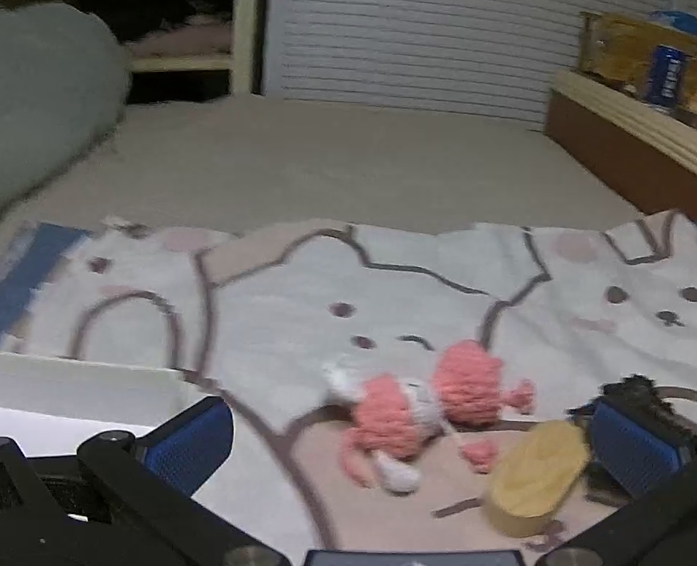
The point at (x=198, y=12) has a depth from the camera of 1.147 m.
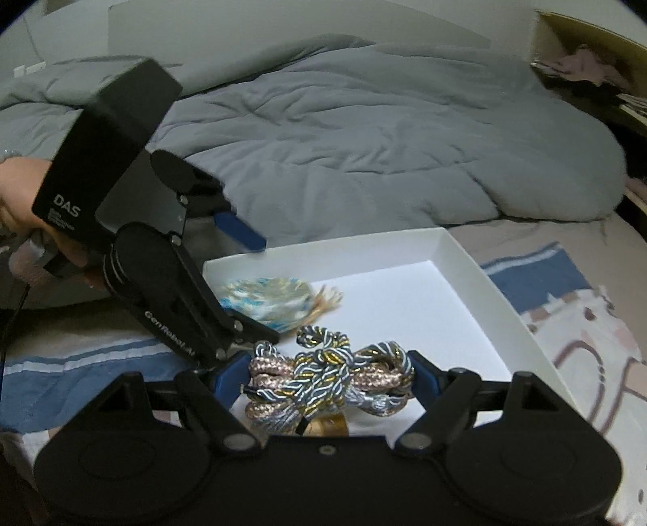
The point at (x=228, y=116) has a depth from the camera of 0.420 m.
